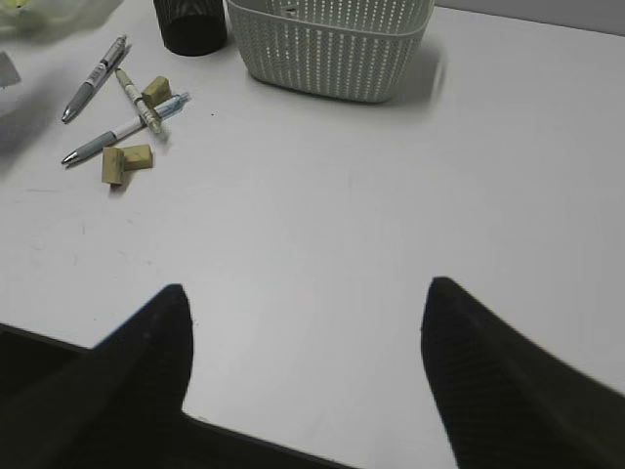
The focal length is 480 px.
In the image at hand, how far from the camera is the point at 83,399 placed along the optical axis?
71mm

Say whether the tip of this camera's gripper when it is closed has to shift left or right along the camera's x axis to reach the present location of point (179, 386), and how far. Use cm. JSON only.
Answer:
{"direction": "left", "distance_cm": 2.9}

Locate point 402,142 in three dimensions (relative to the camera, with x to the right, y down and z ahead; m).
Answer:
(0.090, -0.075, 0.487)

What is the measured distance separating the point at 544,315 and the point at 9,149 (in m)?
0.50

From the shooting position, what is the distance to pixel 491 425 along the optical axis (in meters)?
0.08

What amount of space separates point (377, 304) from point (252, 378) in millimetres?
109

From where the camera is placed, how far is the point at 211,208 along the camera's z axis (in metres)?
0.43

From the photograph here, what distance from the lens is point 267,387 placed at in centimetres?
33.5

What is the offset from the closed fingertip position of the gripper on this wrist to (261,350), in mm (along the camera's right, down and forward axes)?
(-38, 72, 229)

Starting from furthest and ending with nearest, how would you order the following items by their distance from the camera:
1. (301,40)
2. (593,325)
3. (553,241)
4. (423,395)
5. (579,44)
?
(579,44)
(301,40)
(553,241)
(593,325)
(423,395)

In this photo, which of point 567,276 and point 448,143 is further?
point 448,143

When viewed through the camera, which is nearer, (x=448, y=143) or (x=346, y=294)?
(x=346, y=294)

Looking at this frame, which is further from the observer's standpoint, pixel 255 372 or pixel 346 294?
pixel 346 294

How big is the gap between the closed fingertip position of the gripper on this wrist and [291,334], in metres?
0.25

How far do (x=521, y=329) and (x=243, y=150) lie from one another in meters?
0.29

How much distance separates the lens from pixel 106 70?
1.752ft

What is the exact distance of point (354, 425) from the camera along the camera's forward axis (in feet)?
1.05

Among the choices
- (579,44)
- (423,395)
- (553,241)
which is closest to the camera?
(423,395)

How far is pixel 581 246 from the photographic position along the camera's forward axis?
16.19 inches

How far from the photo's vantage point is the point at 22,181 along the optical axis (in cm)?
44.5

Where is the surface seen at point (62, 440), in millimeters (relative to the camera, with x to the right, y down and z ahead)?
(-32, 28, 61)

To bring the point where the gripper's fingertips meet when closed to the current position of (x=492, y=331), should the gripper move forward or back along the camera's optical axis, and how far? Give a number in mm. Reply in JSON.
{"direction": "back", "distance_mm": 30}

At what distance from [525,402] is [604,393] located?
0.01m

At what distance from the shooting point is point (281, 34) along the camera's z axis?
47.0 centimetres

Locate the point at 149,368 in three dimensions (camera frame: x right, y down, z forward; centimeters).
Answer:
(-3.1, 2.9, 9.1)

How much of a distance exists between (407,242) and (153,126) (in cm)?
26.4

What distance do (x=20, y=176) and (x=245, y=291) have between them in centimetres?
24.8
